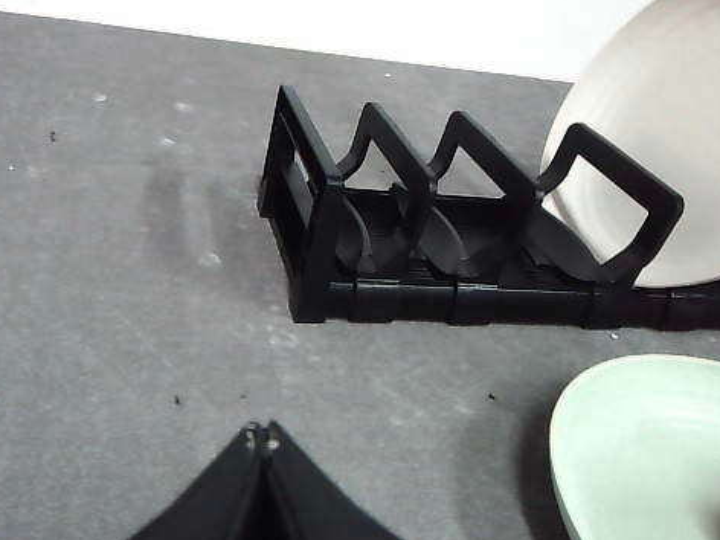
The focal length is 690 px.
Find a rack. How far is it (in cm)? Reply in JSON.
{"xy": [405, 252], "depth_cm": 35.0}
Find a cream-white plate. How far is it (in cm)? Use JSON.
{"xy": [644, 426], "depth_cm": 31.2}
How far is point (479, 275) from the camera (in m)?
0.36
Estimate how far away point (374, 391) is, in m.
0.31
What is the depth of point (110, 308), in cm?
32.9
